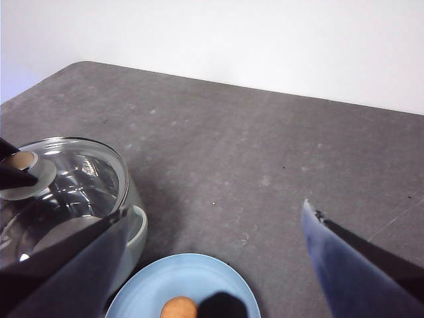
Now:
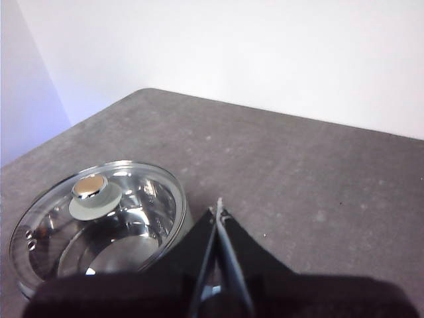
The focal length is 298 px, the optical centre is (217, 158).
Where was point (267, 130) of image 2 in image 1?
[213, 102]
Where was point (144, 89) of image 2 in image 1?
[79, 62]
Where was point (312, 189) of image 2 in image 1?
[257, 156]
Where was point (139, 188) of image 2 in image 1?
[76, 168]
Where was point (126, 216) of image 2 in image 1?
[66, 198]
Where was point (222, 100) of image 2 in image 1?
[166, 72]
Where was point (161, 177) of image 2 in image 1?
[100, 152]
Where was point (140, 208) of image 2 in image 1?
[80, 188]
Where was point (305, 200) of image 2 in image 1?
[251, 167]
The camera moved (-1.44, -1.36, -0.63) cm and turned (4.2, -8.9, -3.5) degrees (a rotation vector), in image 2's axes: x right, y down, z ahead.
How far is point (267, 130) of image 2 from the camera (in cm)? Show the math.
Match in image 1: (213, 102)
Lens distortion: small
With the camera's turn undone = (213, 102) rotated by (-4.2, 8.9, 3.5) degrees = (262, 125)
Parallax in x = 262 − 267 = -5 px, too small to triangulate
Depth by eye ≈ 79.7 cm
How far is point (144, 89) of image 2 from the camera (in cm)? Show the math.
Match in image 1: (79, 62)
Lens distortion: small
With the camera's turn undone = (79, 62) rotated by (-4.2, 8.9, 3.5) degrees = (139, 84)
Parallax in x = 139 − 144 = -5 px, too small to triangulate
Depth by eye ≈ 109.8 cm
